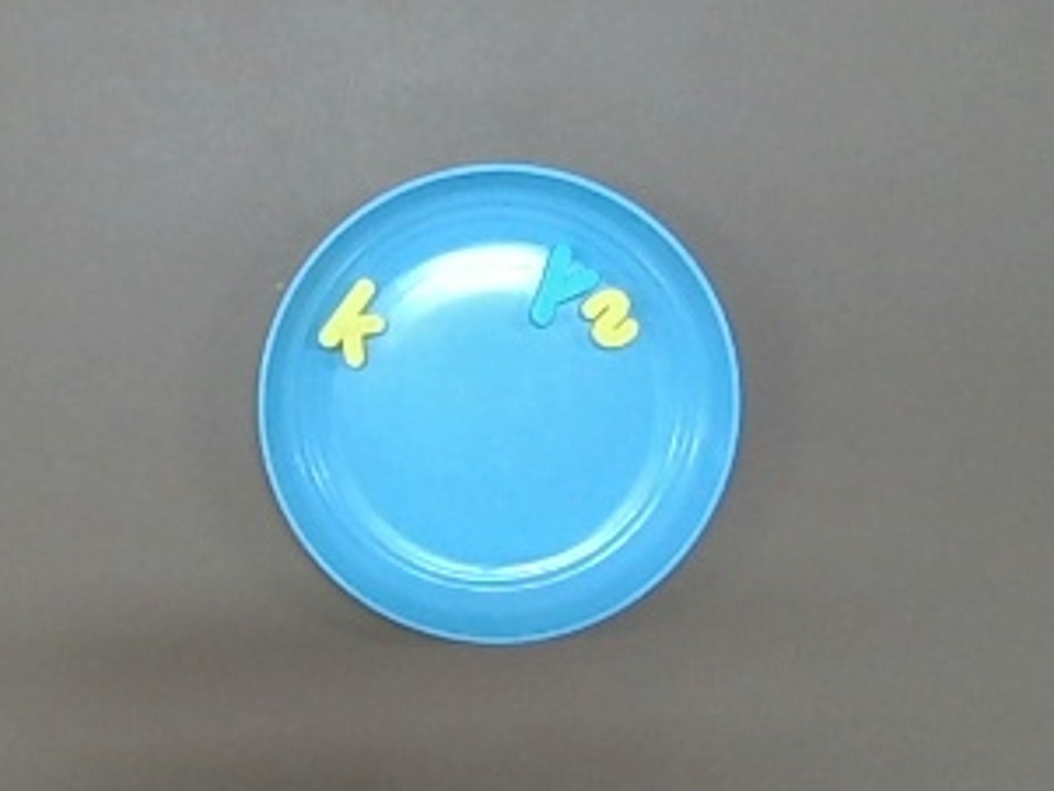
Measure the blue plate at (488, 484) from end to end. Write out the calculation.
Actual size ≈ 19.9 cm
Edges: (257, 404), (744, 404)
Size in the image = 744 - 257 = 487 px
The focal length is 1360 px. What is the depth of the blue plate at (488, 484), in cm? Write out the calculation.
Depth = focal length · actual size / size in the image = 1360 · 19.9 / 487 = 55.6 cm
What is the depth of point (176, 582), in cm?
58.8
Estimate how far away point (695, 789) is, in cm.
59.4
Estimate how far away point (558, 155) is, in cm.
56.9
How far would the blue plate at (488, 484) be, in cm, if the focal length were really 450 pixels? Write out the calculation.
Depth = focal length · actual size / size in the image = 450 · 19.9 / 487 = 18.4 cm
